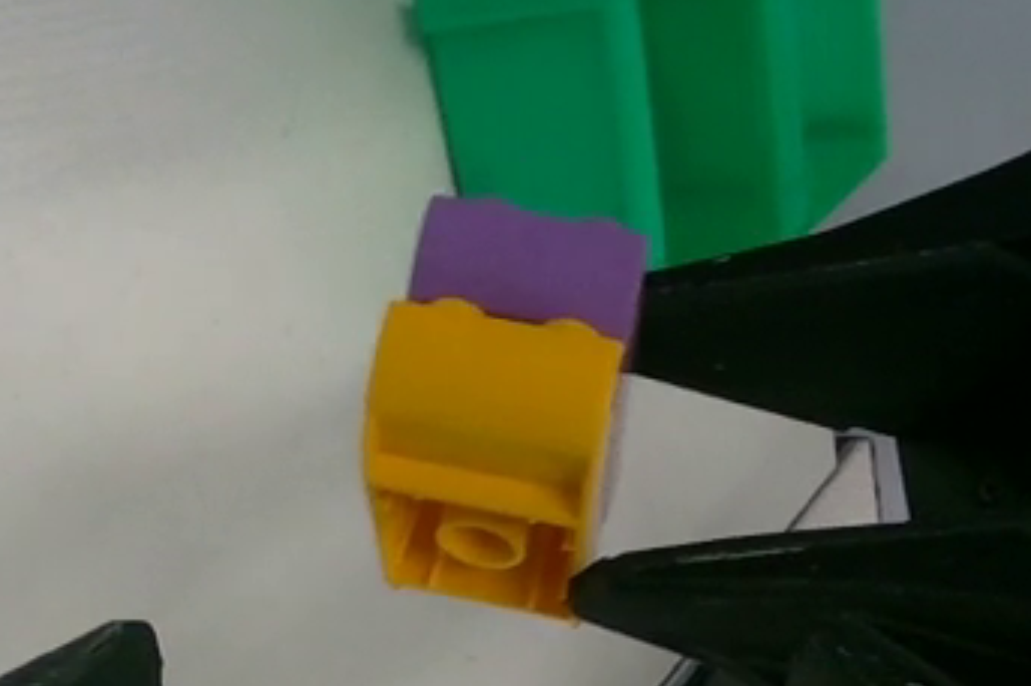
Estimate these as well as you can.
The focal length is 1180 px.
the purple lego at (497, 257) maximum length ... 31 mm
breadth of the purple lego at (497, 257) ... 15 mm
the bright green plastic tray at (575, 1) depth (from camera) ... 344 mm
distance camera to the purple lego at (497, 257) ... 157 mm
